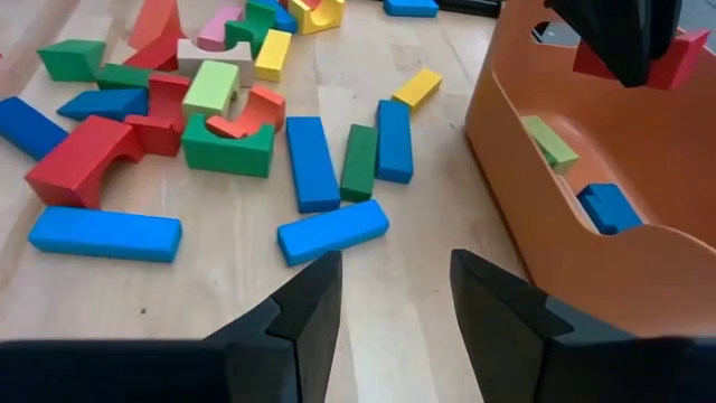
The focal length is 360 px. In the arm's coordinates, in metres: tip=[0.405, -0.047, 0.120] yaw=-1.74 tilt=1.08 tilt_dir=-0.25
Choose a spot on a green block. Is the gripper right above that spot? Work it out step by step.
Green block: pixel (550, 142)
Going straight down, the gripper lands at: (344, 377)
Offset right in the image ≈ 0.176 m
Offset up in the image ≈ 0.195 m
Image right, in the arm's axes = (cos(yaw), sin(yaw)) = (cos(-1.74), sin(-1.74)) = (-0.168, -0.986)
Image up, in the arm's axes = (-sin(yaw), cos(yaw)) = (0.986, -0.168)
Move = offset right × image right + offset up × image up = 0.176 × (-0.168, -0.986) + 0.195 × (0.986, -0.168) = (0.163, -0.206) m
Goal = tip + move = (0.405, -0.047) + (0.163, -0.206) = (0.568, -0.253) m
Length of the move = √(0.163² + (-0.206)²) = 0.263 m
Lined up (within 0.02 m)? 0.263 ≥ 0.02, so no
